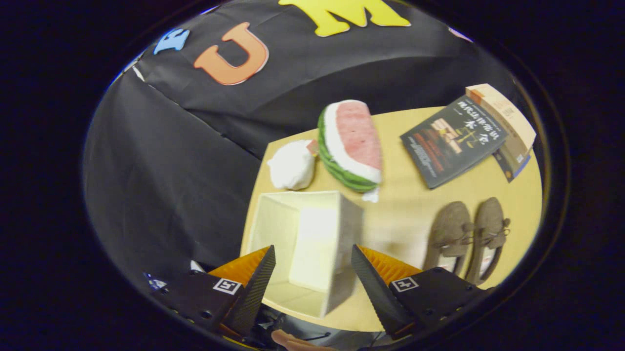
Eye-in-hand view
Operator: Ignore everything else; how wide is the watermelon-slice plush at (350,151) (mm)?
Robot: roughly 139 mm
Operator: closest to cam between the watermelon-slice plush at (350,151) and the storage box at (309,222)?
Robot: the watermelon-slice plush
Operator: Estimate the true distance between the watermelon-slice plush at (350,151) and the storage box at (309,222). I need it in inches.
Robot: roughly 9.5 in
